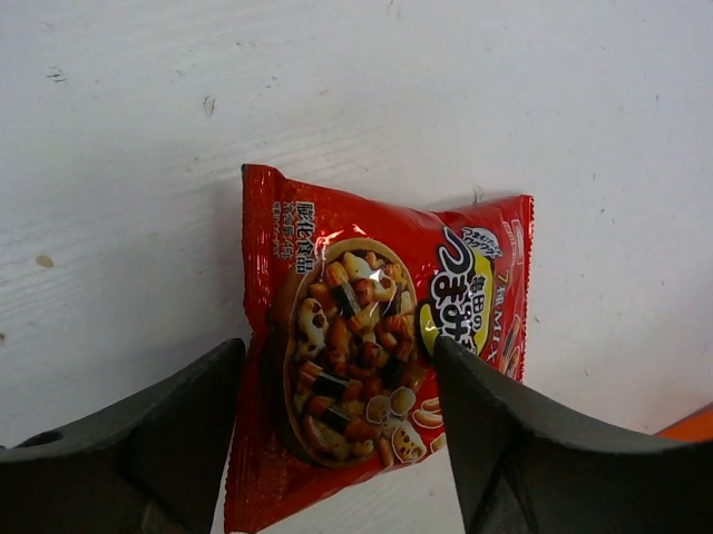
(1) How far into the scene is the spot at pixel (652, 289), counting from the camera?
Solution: Close to 264 millimetres.
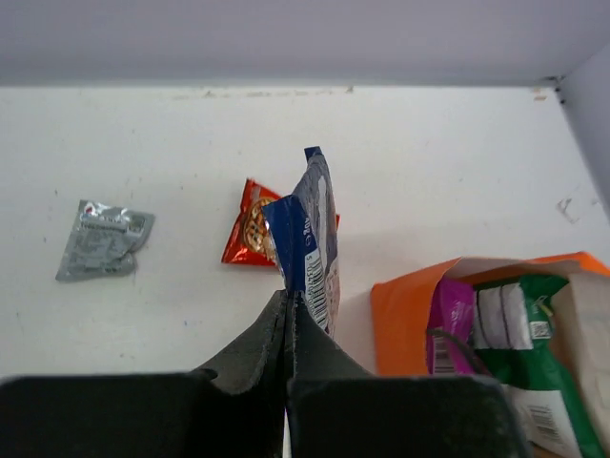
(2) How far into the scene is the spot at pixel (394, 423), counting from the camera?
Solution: Close to 31 millimetres.
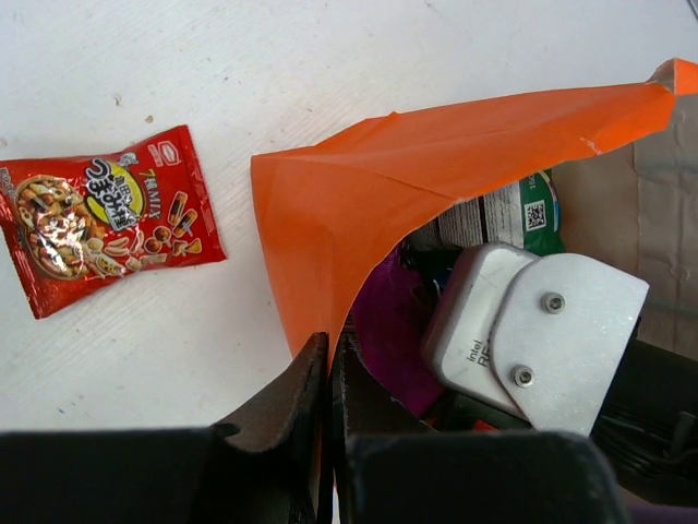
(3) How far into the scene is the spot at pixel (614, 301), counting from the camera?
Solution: Close to 114 millimetres.
